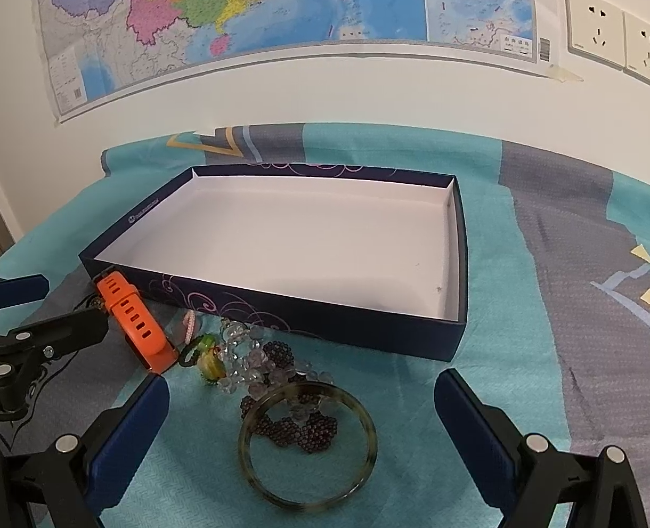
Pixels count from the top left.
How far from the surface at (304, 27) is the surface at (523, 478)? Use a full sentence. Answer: Measured in 3D, the distance from the surface at (523, 478) to the surface at (304, 27) is 45.3 centimetres.
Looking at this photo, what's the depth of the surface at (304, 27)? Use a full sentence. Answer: In camera coordinates, the surface at (304, 27) has a depth of 33.4 centimetres.
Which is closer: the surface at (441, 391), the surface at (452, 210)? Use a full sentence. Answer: Of the two, the surface at (441, 391) and the surface at (452, 210), the one nearest the camera is the surface at (441, 391).
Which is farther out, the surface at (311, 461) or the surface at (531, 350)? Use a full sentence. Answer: Between the surface at (531, 350) and the surface at (311, 461), the one that lies farther from the camera is the surface at (531, 350).
